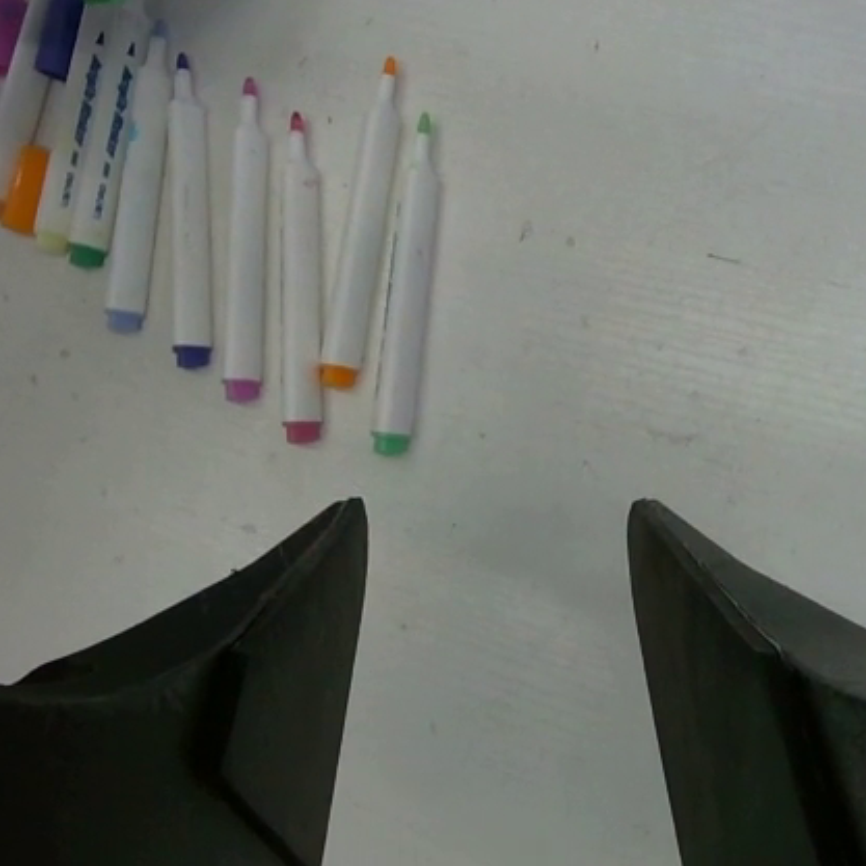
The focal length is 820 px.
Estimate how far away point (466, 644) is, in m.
0.26
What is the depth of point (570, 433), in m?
0.26
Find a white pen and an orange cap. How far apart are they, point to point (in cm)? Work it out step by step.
White pen: at (364, 237), depth ≈ 27.1 cm
Orange cap: at (32, 167), depth ≈ 29.2 cm
Gap in the image plane ≈ 12.7 cm
Depth gap = 29.2 − 27.1 = 2.1 cm
Straight-line distance = √(gap in the image plane² + depth gap²) = √(12.7² + 2.1²) = 12.9 cm
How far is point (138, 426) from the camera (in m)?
0.28
